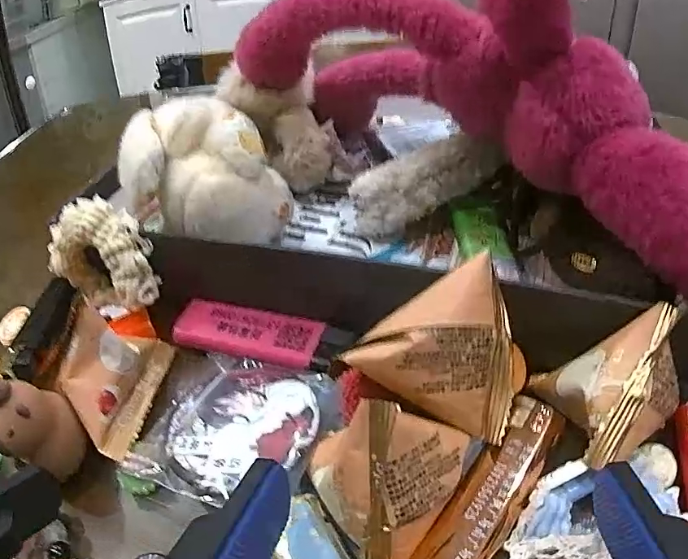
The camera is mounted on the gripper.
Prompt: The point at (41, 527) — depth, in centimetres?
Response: 11.6 cm

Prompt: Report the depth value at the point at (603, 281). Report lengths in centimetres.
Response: 16.5 cm

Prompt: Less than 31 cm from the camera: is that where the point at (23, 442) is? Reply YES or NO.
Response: YES

